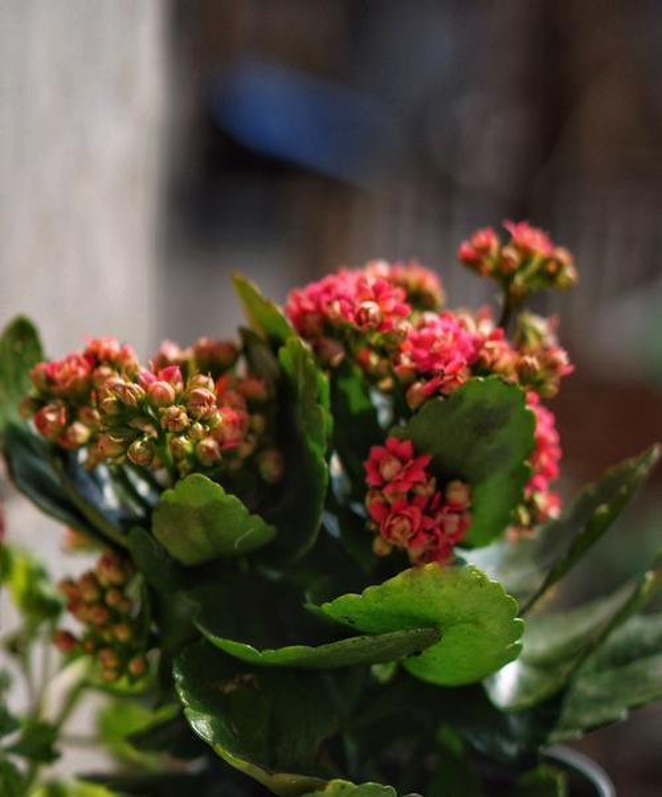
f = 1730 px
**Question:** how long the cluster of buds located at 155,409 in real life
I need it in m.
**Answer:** It's 0.060 meters long.

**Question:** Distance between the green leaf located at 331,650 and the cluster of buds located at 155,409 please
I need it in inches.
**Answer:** It's about 2.9 inches.

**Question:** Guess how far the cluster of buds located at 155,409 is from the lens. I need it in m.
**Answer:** Its depth is about 0.431 meters.

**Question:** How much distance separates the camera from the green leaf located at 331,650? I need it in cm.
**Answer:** About 41.6 centimeters from the camera.

